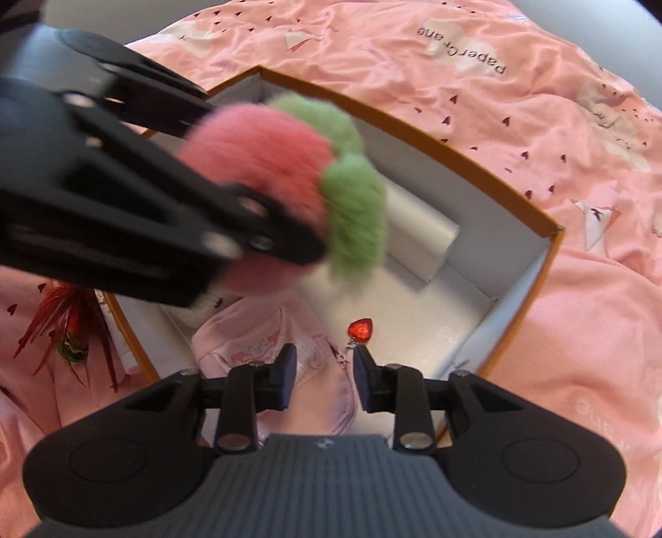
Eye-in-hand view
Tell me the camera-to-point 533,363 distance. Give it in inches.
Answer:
7.5 in
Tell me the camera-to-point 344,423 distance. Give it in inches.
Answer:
7.6 in
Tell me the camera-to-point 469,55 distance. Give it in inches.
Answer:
15.0 in
